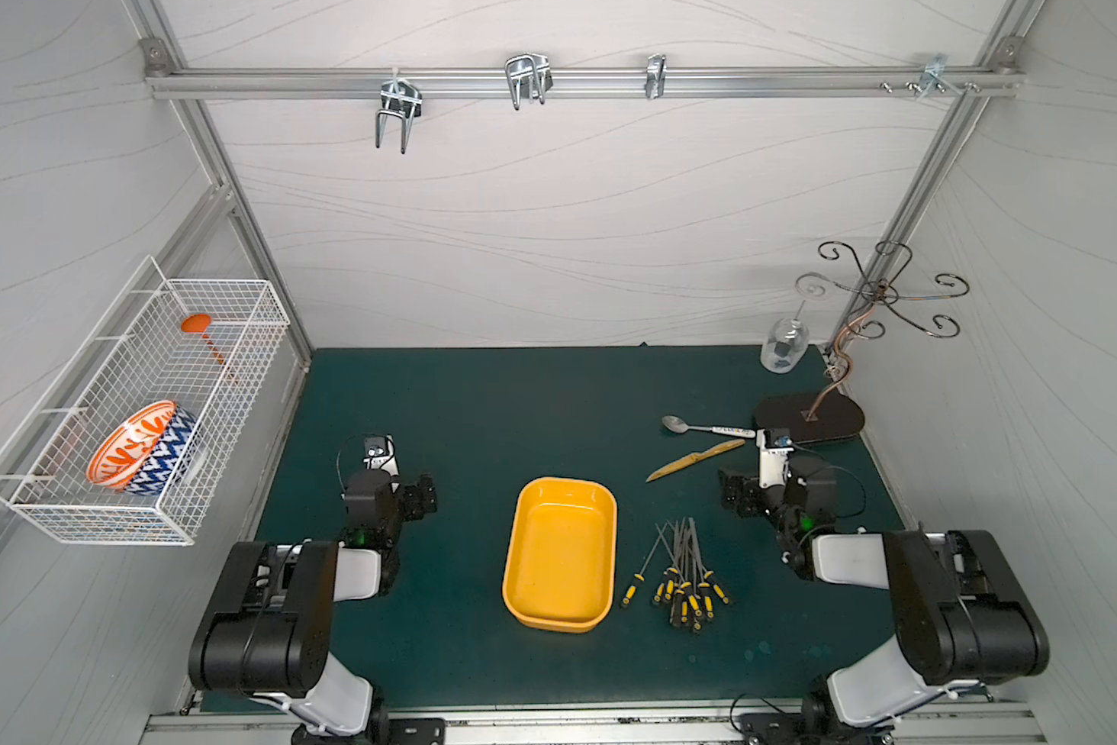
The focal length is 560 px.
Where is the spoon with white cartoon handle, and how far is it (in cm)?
(668, 422), 109.5 cm
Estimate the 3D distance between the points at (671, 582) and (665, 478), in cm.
20.8
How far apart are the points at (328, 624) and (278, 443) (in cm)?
74.8
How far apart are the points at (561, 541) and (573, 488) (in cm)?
9.1
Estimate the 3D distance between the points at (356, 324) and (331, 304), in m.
0.065
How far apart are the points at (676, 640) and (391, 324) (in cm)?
83.5
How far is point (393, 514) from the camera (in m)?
0.773
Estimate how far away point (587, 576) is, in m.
0.909
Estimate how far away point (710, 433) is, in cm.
110.1
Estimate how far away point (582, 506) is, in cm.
97.5
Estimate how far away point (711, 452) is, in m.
1.063
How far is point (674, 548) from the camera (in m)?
0.934
